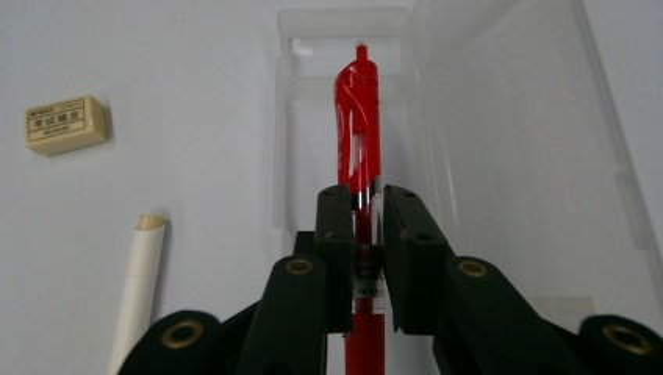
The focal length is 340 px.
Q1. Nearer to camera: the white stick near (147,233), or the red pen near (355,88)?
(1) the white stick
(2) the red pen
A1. 2

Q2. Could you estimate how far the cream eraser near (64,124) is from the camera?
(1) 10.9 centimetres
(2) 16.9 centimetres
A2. 2

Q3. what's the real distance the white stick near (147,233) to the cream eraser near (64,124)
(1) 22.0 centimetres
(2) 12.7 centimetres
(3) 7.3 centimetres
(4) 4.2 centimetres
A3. 3

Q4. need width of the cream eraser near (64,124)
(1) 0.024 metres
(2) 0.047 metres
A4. 1

